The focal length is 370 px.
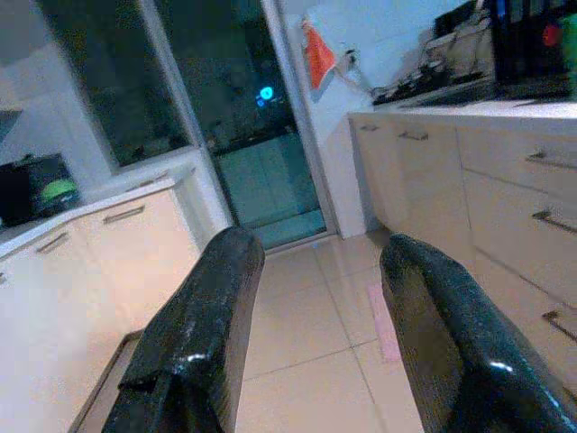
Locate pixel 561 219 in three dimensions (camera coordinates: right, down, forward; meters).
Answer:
(0.530, 0.009, 0.713)

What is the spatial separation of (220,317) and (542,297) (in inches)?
39.21

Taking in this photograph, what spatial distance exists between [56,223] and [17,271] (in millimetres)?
256

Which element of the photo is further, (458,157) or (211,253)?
(458,157)

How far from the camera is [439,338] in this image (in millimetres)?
69

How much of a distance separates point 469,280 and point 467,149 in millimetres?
982

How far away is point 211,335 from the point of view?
62 mm

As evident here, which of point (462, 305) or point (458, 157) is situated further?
point (458, 157)

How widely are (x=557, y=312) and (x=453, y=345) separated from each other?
3.150ft

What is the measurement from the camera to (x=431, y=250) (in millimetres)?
86

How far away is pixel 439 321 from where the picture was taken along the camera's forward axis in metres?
0.069

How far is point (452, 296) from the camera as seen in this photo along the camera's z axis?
0.070 m

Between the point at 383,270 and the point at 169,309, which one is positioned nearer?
the point at 169,309

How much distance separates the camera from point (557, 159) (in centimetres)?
67.5

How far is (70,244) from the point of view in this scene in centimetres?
141.3

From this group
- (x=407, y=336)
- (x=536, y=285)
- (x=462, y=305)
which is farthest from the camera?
(x=536, y=285)

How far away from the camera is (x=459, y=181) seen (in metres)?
1.028

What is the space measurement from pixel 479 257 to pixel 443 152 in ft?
1.063

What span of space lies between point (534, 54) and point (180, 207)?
1247mm

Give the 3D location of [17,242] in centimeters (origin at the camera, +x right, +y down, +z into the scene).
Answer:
(-84.9, 8.6, 115.7)

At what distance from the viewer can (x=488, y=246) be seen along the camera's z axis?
999 millimetres

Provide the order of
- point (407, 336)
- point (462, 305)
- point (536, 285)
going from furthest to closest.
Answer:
point (536, 285), point (407, 336), point (462, 305)

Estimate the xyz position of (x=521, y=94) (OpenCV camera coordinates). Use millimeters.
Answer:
(564, -292, 888)
